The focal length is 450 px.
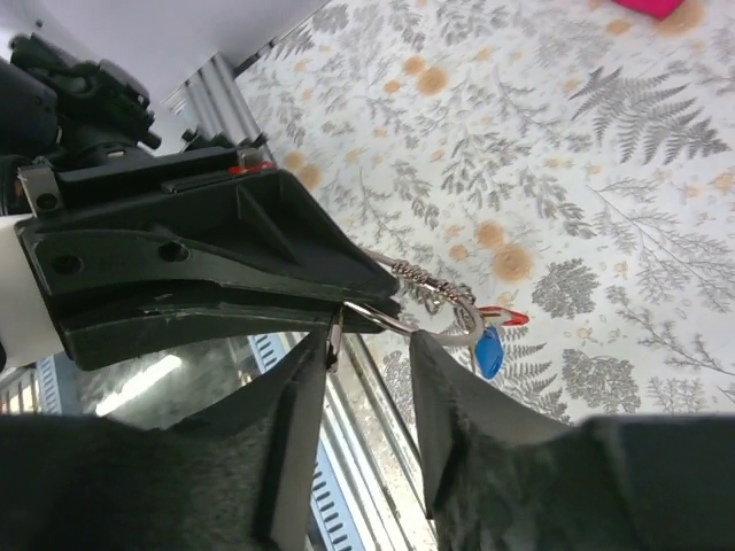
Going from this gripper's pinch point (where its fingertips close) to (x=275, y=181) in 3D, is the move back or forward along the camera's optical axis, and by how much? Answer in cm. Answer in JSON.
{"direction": "forward", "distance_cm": 4.6}

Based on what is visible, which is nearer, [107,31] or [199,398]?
[199,398]

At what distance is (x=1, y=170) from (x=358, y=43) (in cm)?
54.7

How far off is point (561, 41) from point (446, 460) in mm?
563

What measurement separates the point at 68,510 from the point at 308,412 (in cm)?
8.2

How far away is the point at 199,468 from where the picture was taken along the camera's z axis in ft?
0.155

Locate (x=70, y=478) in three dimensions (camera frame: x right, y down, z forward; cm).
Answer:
(-2.1, 1.4, 3.1)

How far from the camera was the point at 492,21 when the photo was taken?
0.554 metres

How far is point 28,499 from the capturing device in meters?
0.030

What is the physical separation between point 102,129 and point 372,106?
40.4cm

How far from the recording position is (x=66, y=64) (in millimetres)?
255

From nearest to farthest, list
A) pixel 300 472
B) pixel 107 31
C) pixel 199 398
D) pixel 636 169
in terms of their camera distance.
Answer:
pixel 300 472
pixel 636 169
pixel 199 398
pixel 107 31

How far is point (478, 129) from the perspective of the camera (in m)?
0.522

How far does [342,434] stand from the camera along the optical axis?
1.601 feet

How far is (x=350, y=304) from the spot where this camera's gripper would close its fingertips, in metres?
0.025

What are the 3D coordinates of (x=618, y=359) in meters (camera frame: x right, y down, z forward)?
(0.225, 0.072, 0.406)

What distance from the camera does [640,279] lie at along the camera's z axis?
0.417m

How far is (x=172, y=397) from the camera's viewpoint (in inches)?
23.21

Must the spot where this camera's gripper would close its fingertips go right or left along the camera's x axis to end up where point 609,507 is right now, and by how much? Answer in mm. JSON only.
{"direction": "right", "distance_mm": 19}

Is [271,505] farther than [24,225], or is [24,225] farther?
[24,225]

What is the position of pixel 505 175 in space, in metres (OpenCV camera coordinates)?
(0.148, -0.116, 0.494)

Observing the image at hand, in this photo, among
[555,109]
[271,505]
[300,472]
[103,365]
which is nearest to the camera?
[271,505]

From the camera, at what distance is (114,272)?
0.154 meters

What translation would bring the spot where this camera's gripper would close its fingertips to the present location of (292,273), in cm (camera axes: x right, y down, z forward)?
(-2.8, -2.1, 1.4)

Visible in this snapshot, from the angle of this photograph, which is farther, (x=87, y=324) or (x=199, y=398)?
(x=199, y=398)

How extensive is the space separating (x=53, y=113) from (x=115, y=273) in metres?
0.109

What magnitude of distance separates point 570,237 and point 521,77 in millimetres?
205
